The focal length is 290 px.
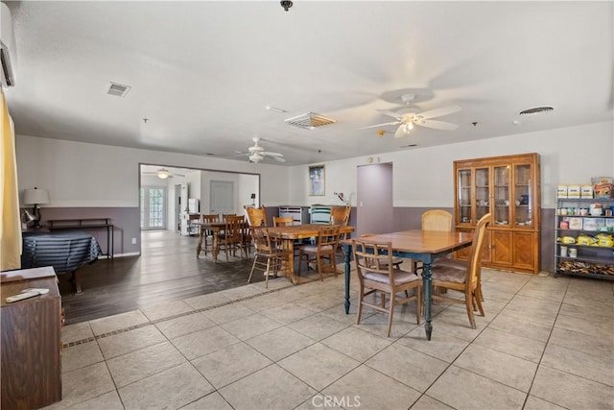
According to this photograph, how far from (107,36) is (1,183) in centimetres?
123

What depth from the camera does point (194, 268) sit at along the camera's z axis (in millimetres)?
5180

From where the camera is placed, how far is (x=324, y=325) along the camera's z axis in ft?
9.17

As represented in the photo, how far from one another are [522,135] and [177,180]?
11.2m

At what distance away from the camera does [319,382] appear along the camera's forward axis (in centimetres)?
193

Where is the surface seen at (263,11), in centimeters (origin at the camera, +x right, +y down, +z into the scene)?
(-28, -123, 183)

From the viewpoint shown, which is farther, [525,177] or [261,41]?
[525,177]

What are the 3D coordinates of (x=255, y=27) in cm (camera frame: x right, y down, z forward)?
(-36, -123, 201)

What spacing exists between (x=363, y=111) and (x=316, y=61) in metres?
1.46

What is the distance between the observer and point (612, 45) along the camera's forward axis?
227cm

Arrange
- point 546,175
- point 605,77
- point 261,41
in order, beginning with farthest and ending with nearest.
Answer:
1. point 546,175
2. point 605,77
3. point 261,41

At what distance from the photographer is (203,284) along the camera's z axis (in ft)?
13.6

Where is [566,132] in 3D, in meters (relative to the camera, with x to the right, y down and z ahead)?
(4.18, -1.18, 4.66)

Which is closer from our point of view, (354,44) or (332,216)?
(354,44)

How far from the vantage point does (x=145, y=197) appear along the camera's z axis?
39.3ft

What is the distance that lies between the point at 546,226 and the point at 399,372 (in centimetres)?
448

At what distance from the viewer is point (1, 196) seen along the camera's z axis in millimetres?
1809

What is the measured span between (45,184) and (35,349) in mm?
5277

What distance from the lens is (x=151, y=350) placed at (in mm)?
2342

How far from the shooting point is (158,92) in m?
3.19

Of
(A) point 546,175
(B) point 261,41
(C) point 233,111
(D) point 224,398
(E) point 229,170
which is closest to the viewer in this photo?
(D) point 224,398

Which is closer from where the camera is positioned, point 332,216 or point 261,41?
point 261,41

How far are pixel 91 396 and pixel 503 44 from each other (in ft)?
12.4
